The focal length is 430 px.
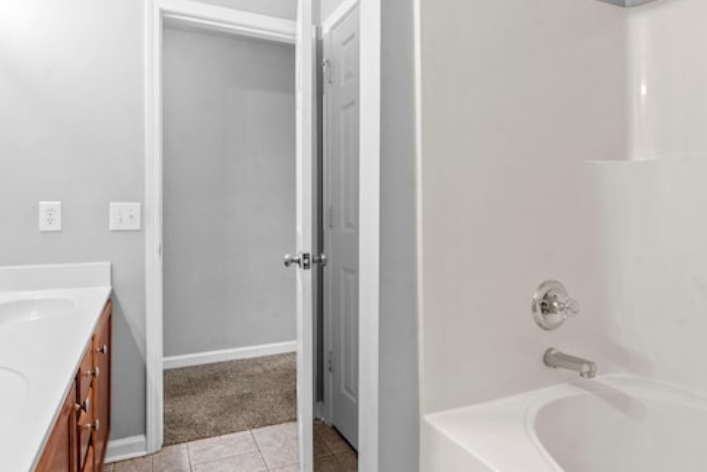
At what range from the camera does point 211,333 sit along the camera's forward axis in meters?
3.17

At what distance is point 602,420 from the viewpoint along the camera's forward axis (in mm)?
1303

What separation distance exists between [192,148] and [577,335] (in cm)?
268

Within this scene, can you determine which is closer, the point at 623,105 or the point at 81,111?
the point at 623,105

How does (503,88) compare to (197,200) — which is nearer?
(503,88)

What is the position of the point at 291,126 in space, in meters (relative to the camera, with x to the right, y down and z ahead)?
(-0.50, -0.87, 3.34)

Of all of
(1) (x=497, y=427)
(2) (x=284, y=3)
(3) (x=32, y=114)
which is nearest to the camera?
(1) (x=497, y=427)

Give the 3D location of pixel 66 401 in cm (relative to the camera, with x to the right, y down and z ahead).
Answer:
(-60, 34, 87)

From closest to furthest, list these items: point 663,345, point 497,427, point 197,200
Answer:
point 497,427 → point 663,345 → point 197,200

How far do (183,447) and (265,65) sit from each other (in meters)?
2.61

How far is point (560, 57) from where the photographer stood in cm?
138

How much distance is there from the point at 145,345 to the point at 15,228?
0.75m

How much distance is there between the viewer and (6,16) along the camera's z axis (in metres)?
1.70

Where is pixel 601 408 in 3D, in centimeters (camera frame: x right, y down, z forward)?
(73, 51, 131)

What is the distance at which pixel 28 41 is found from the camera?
1741 mm

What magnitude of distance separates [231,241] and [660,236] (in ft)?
8.70

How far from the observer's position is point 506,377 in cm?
130

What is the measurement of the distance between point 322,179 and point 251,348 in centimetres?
167

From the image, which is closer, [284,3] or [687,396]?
[687,396]

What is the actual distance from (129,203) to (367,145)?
1307 mm

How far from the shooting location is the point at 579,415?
1290 mm

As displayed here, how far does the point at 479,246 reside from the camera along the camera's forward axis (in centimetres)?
126

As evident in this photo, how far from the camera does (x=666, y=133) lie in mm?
1445
